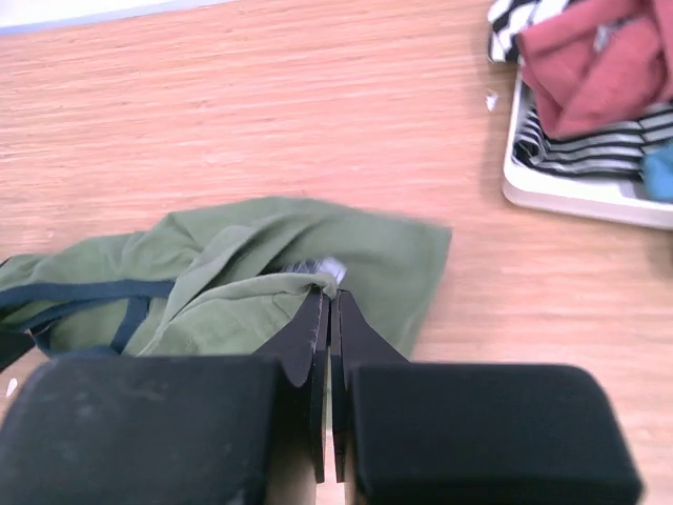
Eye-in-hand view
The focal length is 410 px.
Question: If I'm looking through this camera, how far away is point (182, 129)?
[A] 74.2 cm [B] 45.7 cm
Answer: B

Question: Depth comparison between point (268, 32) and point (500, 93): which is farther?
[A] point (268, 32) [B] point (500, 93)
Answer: A

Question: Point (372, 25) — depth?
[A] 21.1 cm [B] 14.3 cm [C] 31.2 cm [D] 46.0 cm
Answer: D

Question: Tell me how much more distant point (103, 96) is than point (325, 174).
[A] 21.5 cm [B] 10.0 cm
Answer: B

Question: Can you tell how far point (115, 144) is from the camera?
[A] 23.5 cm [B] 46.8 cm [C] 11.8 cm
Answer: B

